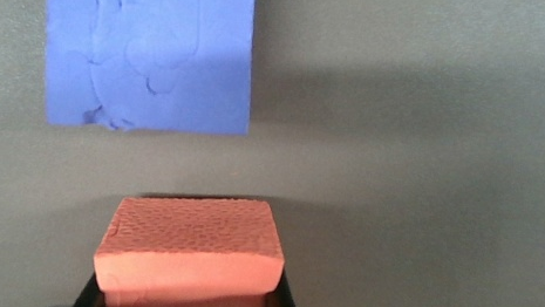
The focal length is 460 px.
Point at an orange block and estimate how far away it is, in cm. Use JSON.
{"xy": [188, 267], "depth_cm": 13.5}
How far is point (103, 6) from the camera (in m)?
0.13
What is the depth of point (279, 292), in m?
0.14
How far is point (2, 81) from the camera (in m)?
0.20
